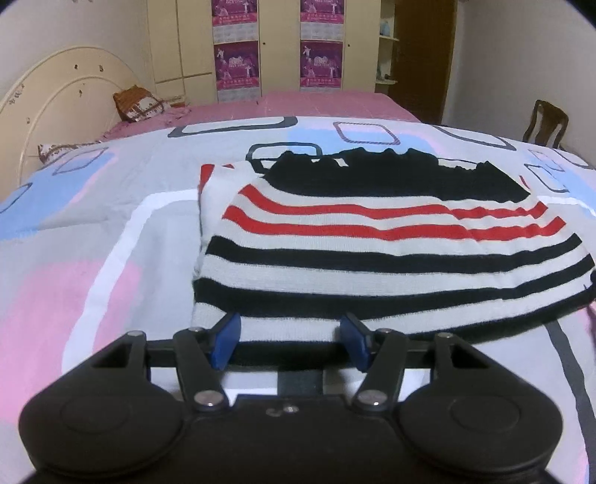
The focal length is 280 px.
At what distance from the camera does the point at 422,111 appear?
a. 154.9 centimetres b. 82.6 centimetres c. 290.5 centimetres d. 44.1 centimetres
c

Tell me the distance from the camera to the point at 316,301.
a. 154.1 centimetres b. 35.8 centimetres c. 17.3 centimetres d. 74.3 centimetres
c

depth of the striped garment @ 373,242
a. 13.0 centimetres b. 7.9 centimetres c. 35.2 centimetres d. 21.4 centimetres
d

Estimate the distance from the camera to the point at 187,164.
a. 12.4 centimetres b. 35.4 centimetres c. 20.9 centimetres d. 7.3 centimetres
b

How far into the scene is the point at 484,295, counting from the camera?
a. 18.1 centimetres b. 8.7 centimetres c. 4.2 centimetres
a

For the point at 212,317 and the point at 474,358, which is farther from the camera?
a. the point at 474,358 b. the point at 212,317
b

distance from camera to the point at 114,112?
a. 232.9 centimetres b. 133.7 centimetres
b

